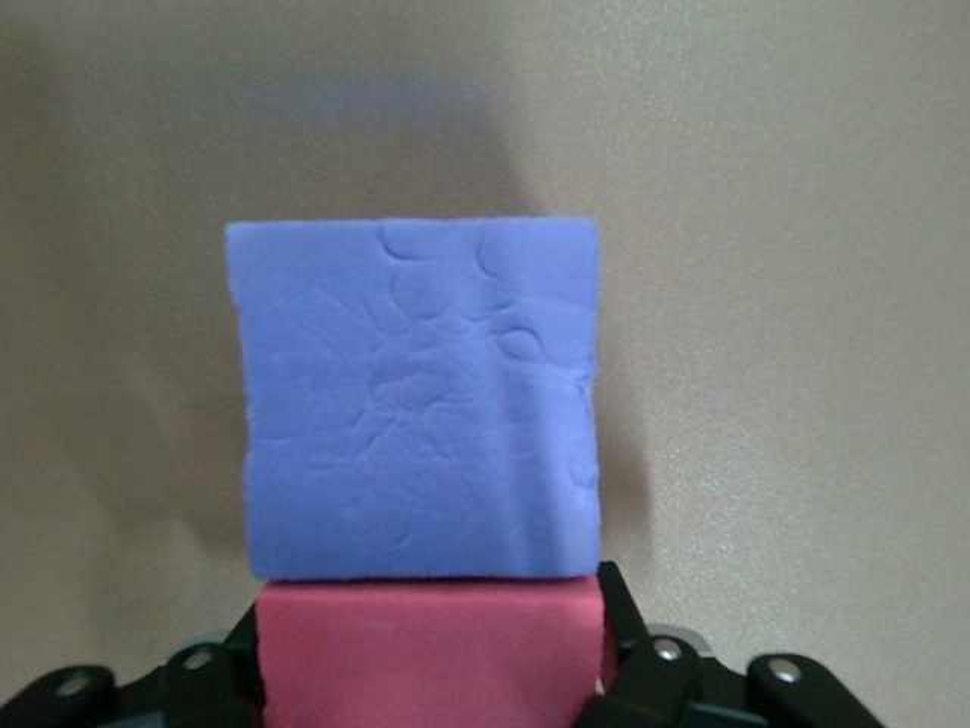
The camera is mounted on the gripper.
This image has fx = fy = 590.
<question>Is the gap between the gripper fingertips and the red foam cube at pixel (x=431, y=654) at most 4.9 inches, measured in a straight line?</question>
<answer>Yes</answer>
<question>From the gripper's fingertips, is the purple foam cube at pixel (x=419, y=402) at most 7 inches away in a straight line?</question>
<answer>Yes</answer>
